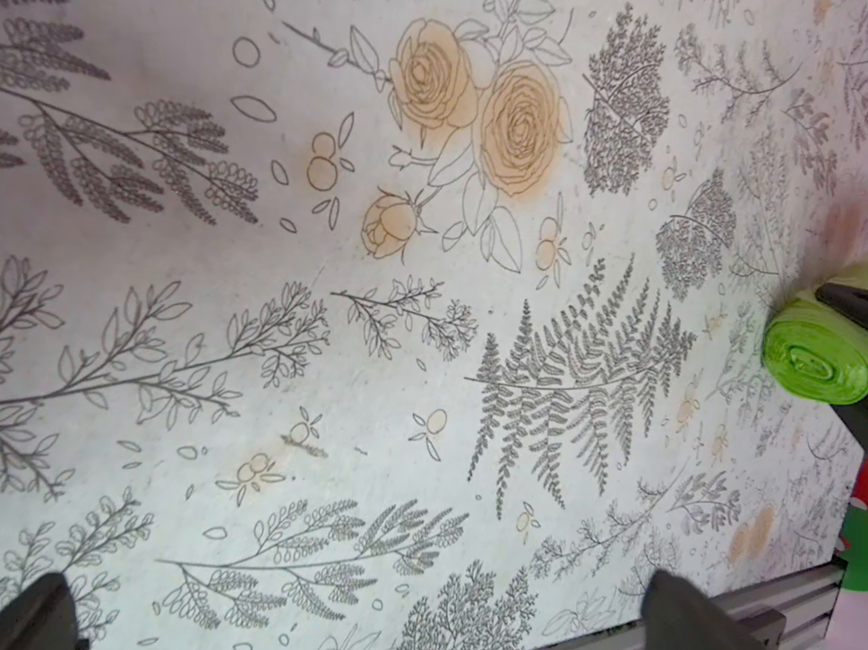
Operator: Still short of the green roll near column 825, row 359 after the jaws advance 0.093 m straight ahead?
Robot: Yes
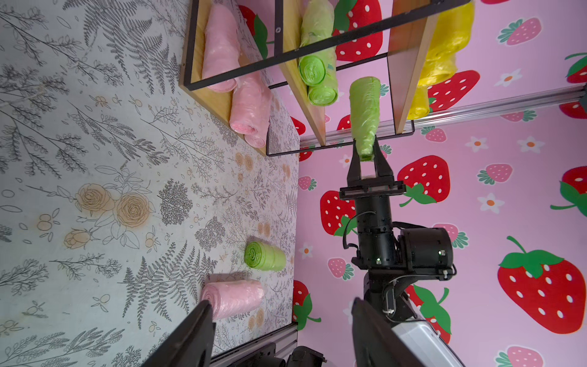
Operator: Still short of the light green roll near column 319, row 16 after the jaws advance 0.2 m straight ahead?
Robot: Yes
